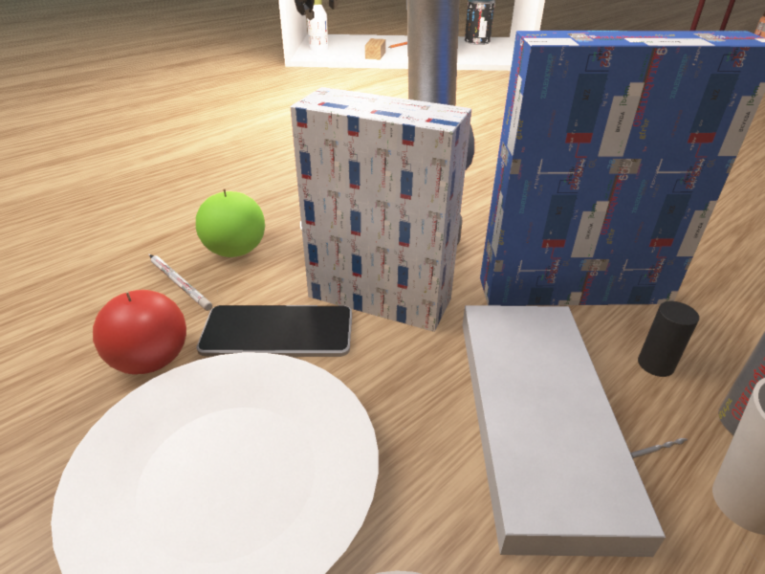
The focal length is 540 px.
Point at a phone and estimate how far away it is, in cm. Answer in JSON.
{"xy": [277, 330], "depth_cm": 56.1}
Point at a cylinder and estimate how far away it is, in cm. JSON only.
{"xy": [667, 338], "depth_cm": 49.7}
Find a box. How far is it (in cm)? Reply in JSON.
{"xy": [553, 440], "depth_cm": 42.9}
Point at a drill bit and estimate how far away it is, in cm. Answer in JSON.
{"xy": [656, 448], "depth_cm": 45.3}
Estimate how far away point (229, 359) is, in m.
0.508
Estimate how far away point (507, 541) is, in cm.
37.3
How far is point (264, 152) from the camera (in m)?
0.943
